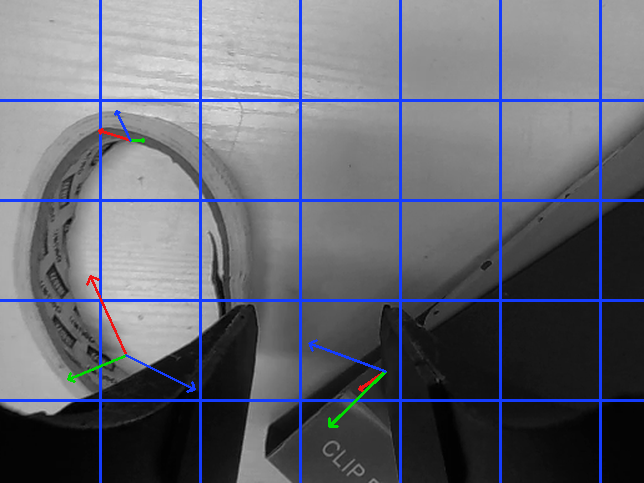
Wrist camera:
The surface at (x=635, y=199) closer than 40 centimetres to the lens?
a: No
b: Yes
b
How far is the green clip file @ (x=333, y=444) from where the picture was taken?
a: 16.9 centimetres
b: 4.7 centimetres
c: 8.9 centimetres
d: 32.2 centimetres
a
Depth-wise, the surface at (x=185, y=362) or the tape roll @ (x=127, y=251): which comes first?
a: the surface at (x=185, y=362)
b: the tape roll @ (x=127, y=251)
a
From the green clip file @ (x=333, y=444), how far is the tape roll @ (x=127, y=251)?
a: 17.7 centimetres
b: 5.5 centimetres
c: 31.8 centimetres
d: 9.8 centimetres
d
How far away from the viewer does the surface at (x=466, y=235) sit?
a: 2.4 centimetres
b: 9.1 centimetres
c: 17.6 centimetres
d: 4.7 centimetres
c
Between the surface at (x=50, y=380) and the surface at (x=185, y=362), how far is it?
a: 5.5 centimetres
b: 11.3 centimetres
b
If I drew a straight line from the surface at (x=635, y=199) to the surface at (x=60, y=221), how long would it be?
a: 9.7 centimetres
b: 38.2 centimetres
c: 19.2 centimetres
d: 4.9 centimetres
c
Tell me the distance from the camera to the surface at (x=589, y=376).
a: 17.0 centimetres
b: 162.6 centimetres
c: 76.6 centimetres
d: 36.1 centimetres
a
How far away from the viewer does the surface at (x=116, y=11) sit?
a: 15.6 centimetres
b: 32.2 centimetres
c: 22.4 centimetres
a
